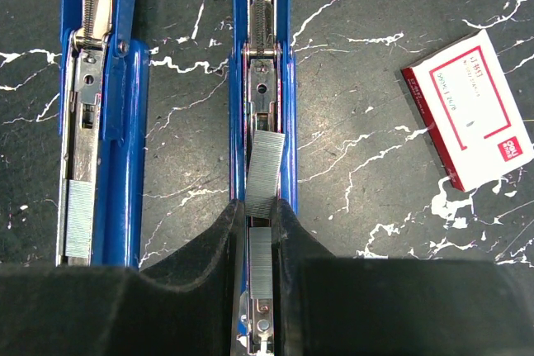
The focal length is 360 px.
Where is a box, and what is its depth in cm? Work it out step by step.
Position in the image: (457, 83)
Edge pixels: (443, 50), (499, 176)
Apparent size = sqrt((499 - 443)^2 + (176 - 50)^2) = 138 px
True size: about 6.8 cm
Distance from the camera = focal length * true size / apparent size = 360 * 6.8 / 138 = 17.7 cm
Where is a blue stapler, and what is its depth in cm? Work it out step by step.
Position in the image: (105, 69)
Edge pixels: (60, 113), (146, 115)
Apparent size = sqrt((146 - 60)^2 + (115 - 113)^2) = 86 px
True size: about 3.7 cm
Distance from the camera = focal length * true size / apparent size = 360 * 3.7 / 86 = 15.5 cm
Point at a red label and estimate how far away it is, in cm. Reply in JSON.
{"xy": [511, 151], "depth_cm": 17.4}
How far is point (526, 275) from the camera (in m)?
0.196
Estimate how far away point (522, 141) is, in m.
0.173
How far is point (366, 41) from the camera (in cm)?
17.5
